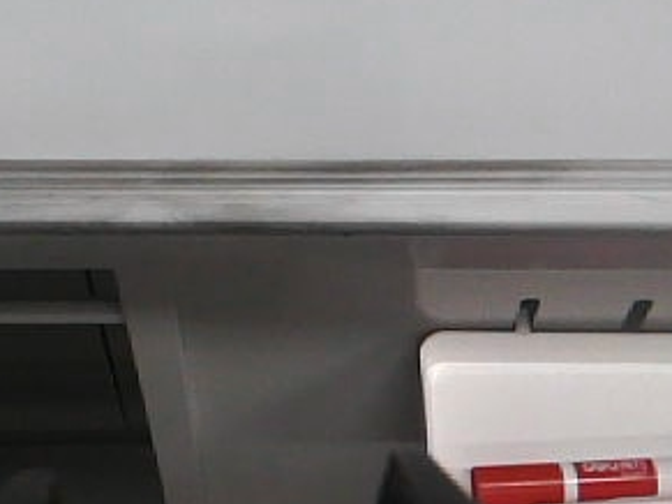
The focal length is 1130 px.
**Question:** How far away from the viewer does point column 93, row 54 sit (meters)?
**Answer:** About 0.291 m.

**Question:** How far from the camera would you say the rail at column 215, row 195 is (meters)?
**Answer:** About 0.306 m.

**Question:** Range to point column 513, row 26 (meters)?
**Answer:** About 0.291 m.

